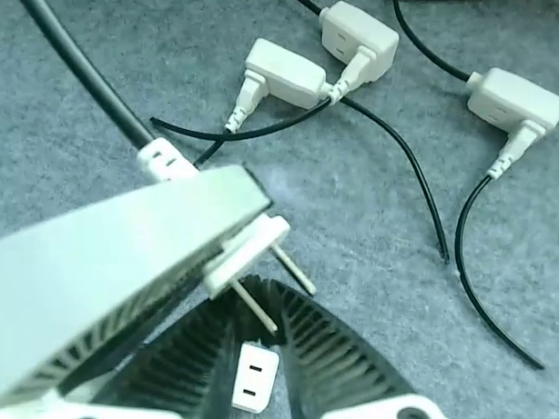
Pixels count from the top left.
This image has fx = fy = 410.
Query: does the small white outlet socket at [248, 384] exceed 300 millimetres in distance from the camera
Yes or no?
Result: no
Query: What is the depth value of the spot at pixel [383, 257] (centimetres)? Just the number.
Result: 25
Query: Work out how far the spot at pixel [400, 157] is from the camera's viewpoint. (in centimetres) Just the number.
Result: 26
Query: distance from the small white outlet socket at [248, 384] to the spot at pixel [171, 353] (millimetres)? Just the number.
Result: 136
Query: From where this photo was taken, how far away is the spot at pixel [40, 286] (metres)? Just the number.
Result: 0.06
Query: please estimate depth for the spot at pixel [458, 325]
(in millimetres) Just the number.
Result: 234
